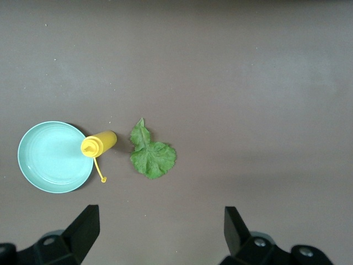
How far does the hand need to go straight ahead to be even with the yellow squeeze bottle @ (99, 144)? 11.6 inches
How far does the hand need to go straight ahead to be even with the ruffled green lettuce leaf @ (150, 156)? 16.9 inches
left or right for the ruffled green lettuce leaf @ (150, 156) left
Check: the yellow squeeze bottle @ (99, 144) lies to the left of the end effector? yes
